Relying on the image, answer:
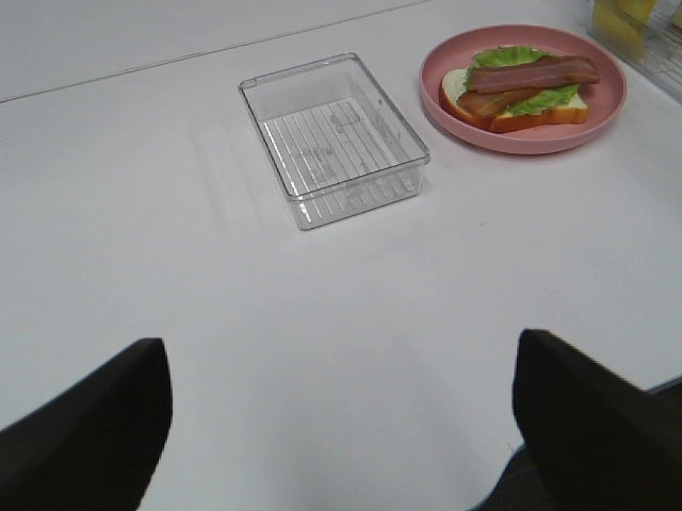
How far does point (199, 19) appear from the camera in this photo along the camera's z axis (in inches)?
29.43

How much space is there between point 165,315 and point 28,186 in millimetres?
237

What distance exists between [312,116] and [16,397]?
14.97 inches

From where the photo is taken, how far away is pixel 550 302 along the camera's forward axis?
412mm

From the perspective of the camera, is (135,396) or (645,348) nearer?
(135,396)

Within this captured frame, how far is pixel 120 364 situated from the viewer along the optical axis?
0.101m

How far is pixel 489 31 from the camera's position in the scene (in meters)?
0.624

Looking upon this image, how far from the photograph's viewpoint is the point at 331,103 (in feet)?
1.970

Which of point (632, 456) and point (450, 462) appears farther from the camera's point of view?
point (450, 462)

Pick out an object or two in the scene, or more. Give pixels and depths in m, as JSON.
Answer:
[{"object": "plate", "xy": [613, 101], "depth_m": 0.538}, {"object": "tray", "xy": [336, 132], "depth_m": 0.566}]

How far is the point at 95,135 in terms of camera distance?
1.929 ft

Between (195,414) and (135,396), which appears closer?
(135,396)

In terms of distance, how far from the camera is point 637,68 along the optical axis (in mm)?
603

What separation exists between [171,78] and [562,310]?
1.699 feet

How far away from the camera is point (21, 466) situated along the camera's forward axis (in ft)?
0.229

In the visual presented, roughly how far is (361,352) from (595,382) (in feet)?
1.016

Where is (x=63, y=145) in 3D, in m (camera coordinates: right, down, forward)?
(-0.301, -0.095, 0.580)

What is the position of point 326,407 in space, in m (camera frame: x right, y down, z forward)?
(-0.009, 0.122, 0.368)
